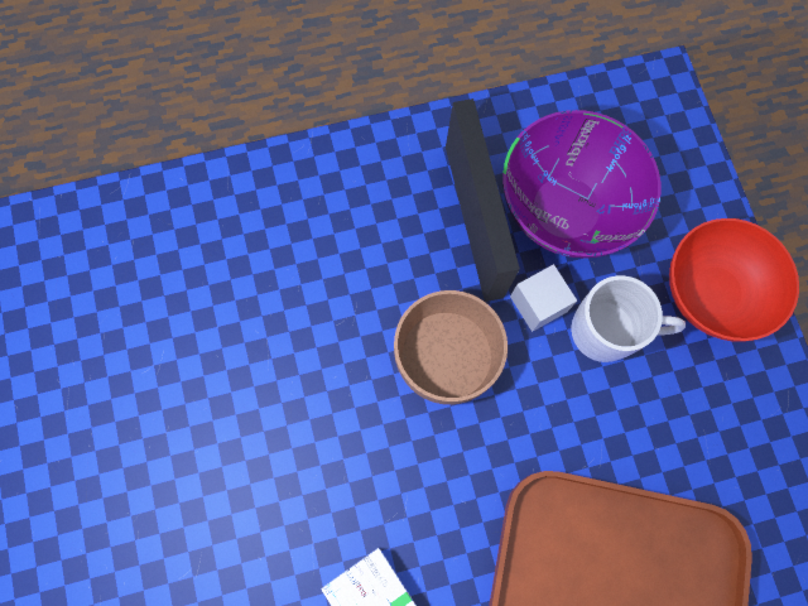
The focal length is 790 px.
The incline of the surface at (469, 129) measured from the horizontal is 1°.
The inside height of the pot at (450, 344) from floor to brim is 5.9 cm.
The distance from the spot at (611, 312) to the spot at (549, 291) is 9.8 cm.
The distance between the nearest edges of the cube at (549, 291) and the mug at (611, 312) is 0.6 cm.
